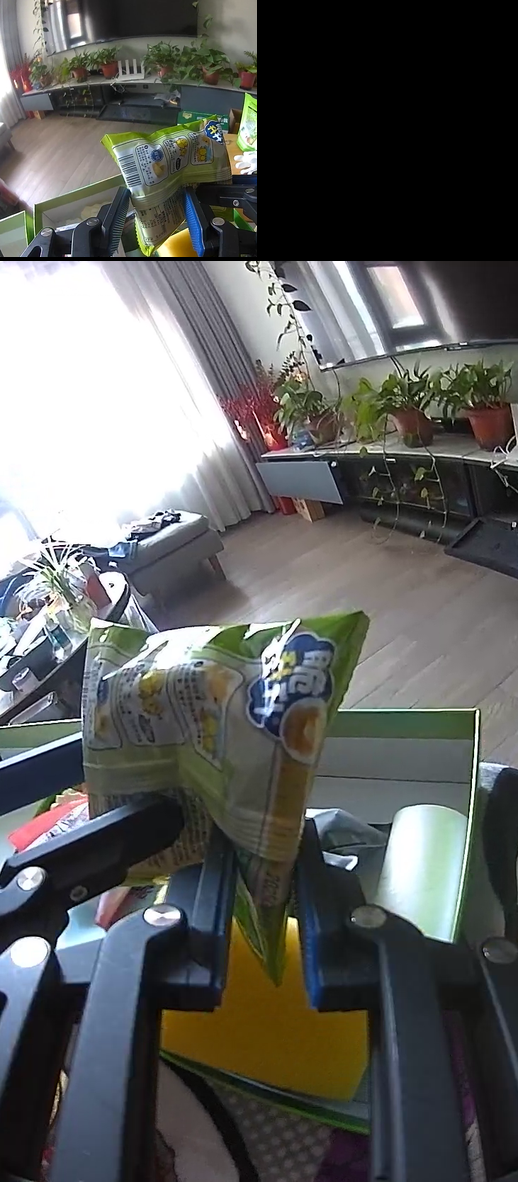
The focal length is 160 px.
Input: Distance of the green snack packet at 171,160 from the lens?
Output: 0.106 m, roughly.
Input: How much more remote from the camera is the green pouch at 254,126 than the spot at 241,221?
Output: About 0.280 m further away.
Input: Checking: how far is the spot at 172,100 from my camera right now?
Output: 1.334 m.
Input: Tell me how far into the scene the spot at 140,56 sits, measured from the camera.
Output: The depth is 1.332 m.
